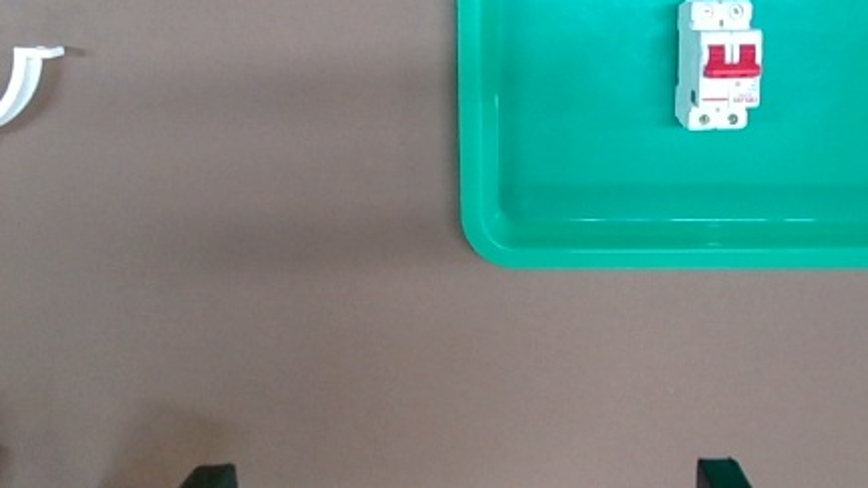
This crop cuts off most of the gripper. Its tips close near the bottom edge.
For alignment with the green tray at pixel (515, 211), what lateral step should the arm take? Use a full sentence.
The lateral offset of the green tray from the gripper fingertips is 0.012 m to the right.
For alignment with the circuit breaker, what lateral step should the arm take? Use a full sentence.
The lateral offset of the circuit breaker from the gripper fingertips is 0.127 m to the right.
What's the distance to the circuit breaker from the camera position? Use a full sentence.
From where the picture was taken, the circuit breaker is about 0.443 m away.
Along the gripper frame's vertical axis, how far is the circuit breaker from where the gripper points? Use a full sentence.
Relative to where the jaws point in the wrist view, the circuit breaker is 0.098 m up.
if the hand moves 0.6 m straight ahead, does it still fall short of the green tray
No.
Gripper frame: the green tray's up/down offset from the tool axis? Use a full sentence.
In the end effector frame, the vertical misalignment between the approach axis and the green tray is 0.003 m up.
